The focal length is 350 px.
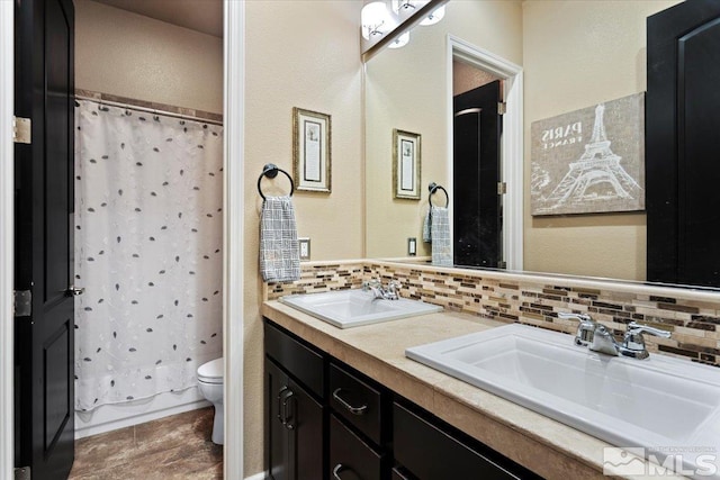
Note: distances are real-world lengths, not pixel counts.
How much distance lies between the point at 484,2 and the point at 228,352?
1.86 meters

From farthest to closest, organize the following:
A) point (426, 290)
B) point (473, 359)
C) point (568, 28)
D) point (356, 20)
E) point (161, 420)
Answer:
1. point (161, 420)
2. point (356, 20)
3. point (426, 290)
4. point (568, 28)
5. point (473, 359)

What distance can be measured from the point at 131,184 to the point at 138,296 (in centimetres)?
72

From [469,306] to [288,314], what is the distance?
702 millimetres

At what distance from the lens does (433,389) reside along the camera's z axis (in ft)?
2.40

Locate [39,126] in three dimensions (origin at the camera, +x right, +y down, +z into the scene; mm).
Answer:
(-1221, -433, 1352)

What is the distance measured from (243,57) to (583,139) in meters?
1.42

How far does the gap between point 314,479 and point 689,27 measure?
5.53 feet

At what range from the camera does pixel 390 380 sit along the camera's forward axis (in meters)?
0.85

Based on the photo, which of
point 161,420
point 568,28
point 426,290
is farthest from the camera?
point 161,420

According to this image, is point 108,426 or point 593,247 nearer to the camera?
point 593,247

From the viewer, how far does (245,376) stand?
64.6 inches

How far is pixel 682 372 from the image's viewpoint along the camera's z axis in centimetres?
75

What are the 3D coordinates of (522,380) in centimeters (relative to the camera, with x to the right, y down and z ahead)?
(44, 38, 96)

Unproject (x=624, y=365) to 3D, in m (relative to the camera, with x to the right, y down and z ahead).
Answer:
(0.60, 0.29, 0.81)

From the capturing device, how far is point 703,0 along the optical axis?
2.89 ft

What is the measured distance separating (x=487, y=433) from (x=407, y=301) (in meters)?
0.95

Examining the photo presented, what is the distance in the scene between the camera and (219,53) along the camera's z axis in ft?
8.82

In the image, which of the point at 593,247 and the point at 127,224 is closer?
the point at 593,247

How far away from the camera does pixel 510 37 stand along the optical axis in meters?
1.32

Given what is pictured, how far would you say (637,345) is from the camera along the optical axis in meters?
0.83

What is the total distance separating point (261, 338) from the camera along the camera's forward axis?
167 centimetres

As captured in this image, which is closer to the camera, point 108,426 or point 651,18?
point 651,18
